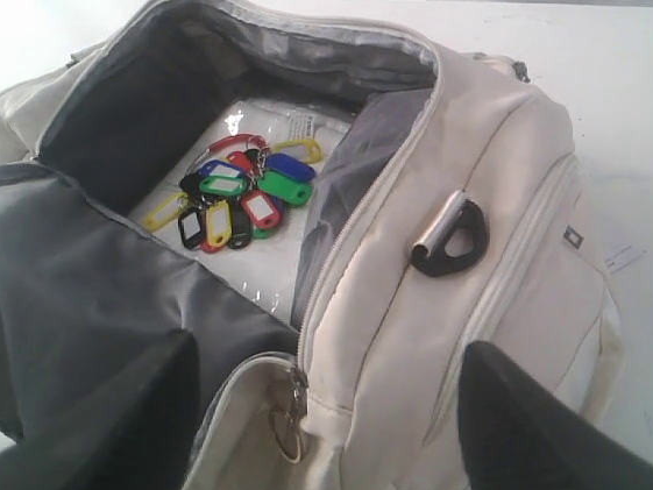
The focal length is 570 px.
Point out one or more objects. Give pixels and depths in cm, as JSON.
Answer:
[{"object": "metal clip", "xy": [449, 239], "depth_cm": 29.2}, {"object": "cream duffel bag", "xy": [473, 309], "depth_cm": 27.6}, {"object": "white table", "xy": [612, 77], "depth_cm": 55.9}]

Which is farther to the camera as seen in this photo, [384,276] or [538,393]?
[384,276]

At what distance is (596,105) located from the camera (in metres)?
0.543

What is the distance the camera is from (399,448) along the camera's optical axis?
0.873ft

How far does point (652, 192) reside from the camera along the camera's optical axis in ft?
1.546

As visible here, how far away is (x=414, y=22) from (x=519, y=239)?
1.638 feet

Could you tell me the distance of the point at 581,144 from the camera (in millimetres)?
522

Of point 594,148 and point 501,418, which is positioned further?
point 594,148

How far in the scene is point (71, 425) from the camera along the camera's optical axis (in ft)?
0.266

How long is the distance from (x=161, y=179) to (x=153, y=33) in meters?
0.143

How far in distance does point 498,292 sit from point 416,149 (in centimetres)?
8.9

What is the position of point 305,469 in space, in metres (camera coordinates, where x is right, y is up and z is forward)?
(-0.010, -0.111, 0.291)

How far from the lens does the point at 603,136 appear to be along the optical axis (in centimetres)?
51.9

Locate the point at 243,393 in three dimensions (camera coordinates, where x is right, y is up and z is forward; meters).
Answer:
(-0.043, -0.077, 0.301)

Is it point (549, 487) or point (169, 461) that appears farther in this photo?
point (169, 461)

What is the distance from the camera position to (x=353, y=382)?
25.4 centimetres

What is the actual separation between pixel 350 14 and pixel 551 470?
0.760 m

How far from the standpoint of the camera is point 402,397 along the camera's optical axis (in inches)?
10.24
